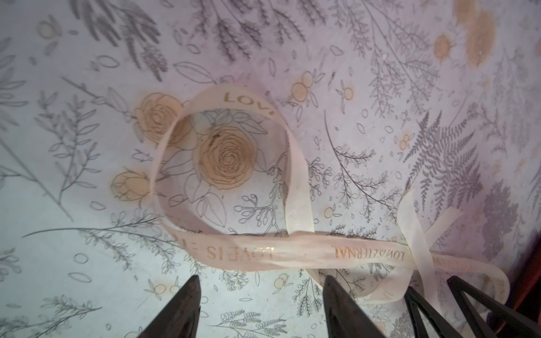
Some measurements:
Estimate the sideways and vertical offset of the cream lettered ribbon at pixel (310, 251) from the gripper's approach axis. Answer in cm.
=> right by 4.2 cm and down by 3.6 cm
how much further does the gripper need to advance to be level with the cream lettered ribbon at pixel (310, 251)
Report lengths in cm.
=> 5.4 cm
